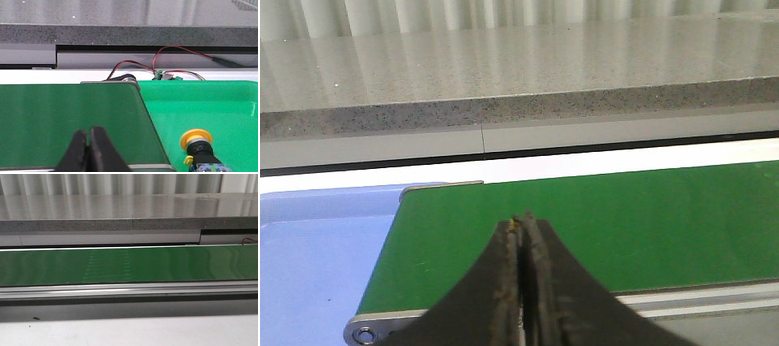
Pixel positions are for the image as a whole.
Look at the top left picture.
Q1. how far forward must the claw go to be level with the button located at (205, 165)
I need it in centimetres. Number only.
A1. 16.7

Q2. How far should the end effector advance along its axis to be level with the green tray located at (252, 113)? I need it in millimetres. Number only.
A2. 313

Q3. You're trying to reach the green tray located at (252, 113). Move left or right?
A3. right

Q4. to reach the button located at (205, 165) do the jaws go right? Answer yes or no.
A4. Yes

